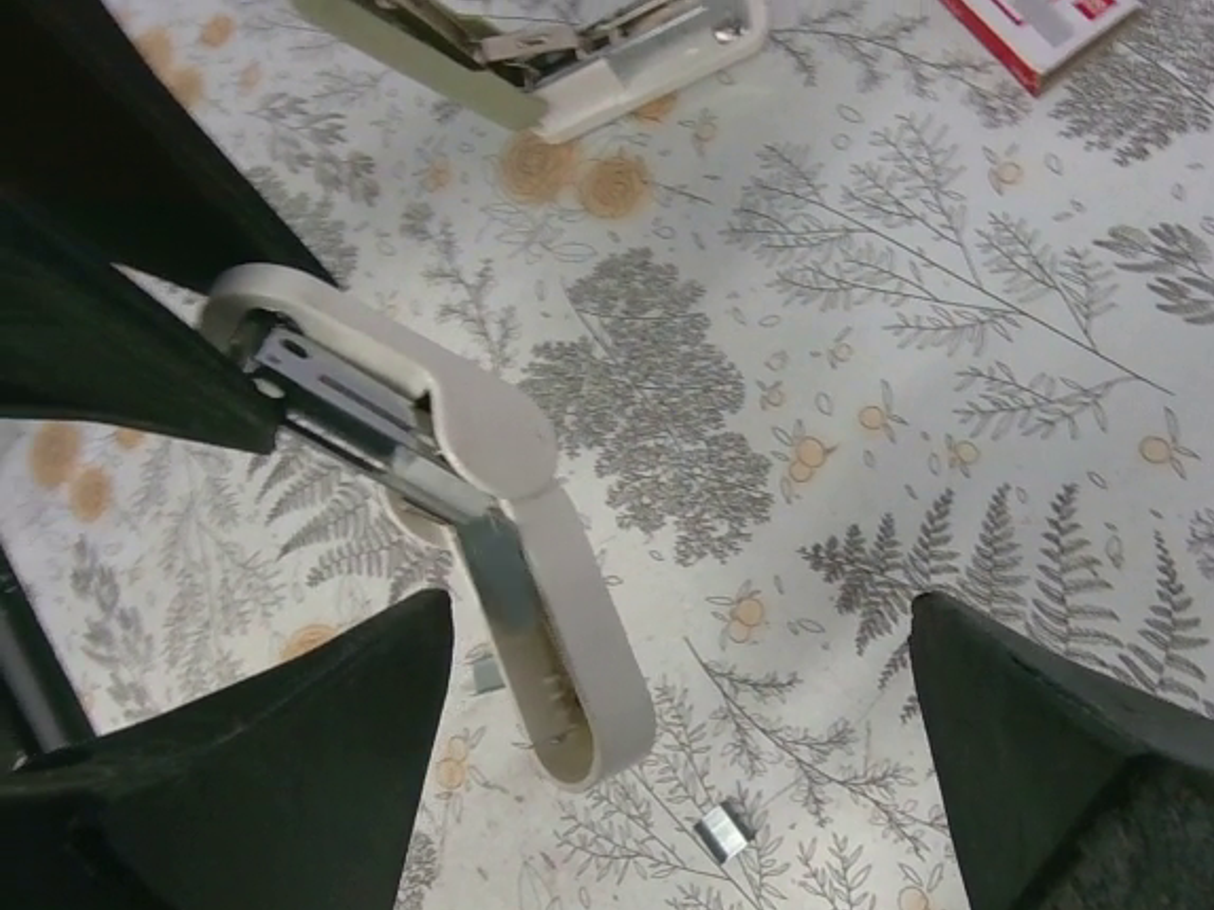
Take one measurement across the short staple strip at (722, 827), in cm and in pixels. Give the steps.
Real span ~ 1.6 cm
Edge pixels: (709, 810), (739, 851)
Span in pixels = sqrt((739 - 709)**2 + (851 - 810)**2) = 51 px
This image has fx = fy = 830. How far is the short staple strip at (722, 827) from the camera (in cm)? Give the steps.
Distance from the camera = focal length * real span / span in pixels = 830 * 1.6 / 51 = 26.0 cm
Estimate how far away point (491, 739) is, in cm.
31.7
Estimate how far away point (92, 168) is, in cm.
12.9
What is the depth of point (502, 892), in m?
0.306
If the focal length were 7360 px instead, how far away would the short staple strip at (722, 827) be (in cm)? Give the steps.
Distance from the camera = focal length * real span / span in pixels = 7360 * 1.6 / 51 = 230.9 cm
